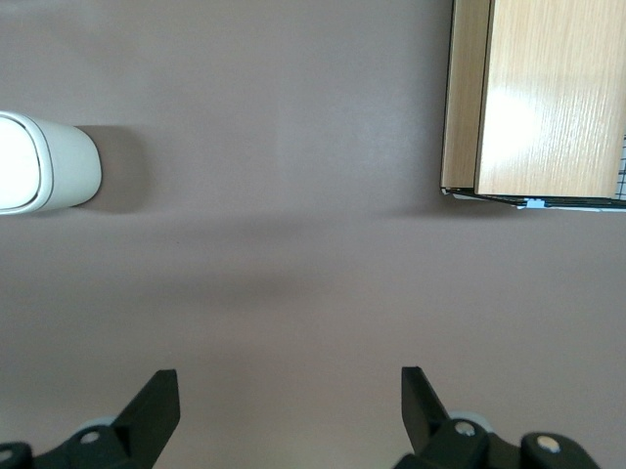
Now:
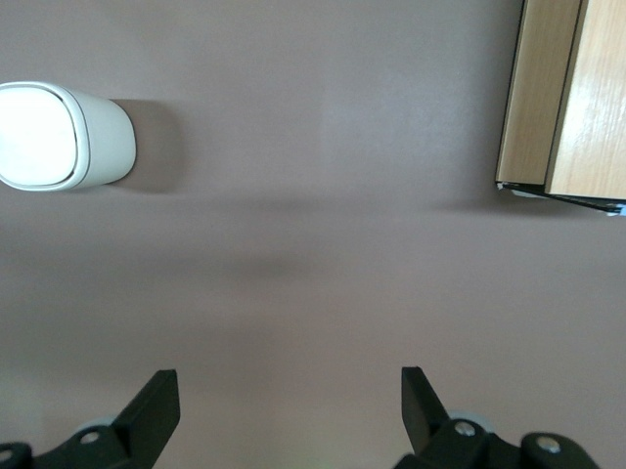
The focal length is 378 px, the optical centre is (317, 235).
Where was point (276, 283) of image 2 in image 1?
[242, 295]
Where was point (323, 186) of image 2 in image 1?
[281, 199]
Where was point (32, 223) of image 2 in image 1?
out of view
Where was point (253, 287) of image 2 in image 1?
[220, 300]
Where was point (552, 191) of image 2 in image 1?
[479, 191]
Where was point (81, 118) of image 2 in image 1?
[44, 144]
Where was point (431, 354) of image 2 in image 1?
[394, 354]
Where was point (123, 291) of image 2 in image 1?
[93, 311]
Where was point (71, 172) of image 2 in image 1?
[35, 195]
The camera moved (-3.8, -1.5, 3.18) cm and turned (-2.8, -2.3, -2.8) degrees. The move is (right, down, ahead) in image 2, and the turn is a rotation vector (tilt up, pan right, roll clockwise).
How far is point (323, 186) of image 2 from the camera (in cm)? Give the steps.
Same point in image 1: (281, 199)
Lens distortion: small
With the camera's turn undone = (281, 199) rotated by (2.8, 2.3, 2.8) degrees = (298, 179)
Shift in x = 298 - 323 = -25 px
Pixels from centre = 298 - 317 = -19 px
Depth = (focal length × move right - pixels from centre × move ahead) / shift = (378 × (-3.8) - (-19) × 3.18) / (-25) = (-1436.4 - (-60.42)) / (-25) = -1375.98 / (-25) = 55.0 cm
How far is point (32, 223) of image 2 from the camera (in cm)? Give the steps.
Same point in image 1: out of view, so can't triangulate
Depth by eye ≈ 61.6 cm
